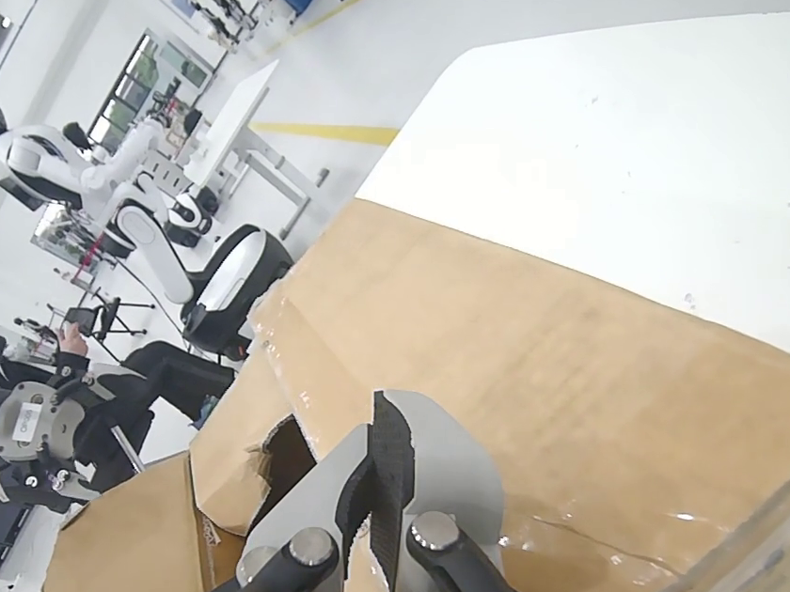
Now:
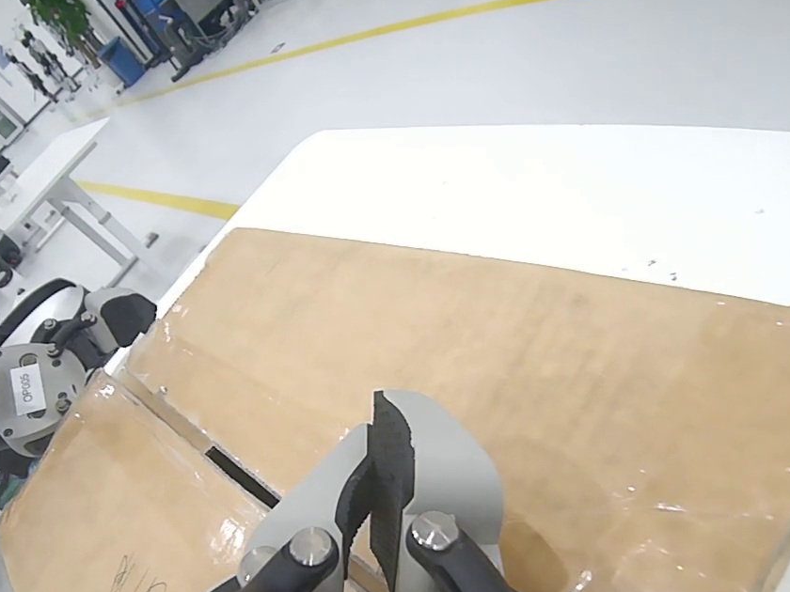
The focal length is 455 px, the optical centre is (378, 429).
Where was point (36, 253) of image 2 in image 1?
[229, 199]
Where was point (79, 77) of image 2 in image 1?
[256, 13]
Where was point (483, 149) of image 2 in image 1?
[637, 58]
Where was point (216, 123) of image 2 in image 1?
[381, 41]
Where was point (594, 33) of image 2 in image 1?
out of view
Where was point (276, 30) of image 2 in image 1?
out of view
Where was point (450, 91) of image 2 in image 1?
out of view
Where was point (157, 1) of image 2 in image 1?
out of view
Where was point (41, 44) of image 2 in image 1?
out of view
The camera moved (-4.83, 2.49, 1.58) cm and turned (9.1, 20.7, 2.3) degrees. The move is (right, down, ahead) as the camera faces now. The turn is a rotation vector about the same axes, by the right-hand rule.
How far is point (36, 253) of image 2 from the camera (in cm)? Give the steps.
Same point in image 1: (229, 199)
Lens distortion: too large to triangulate
Depth ≈ 357.4 cm
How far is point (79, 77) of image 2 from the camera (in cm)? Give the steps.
Same point in image 1: (256, 13)
Lens distortion: too large to triangulate
Depth ≈ 534.5 cm
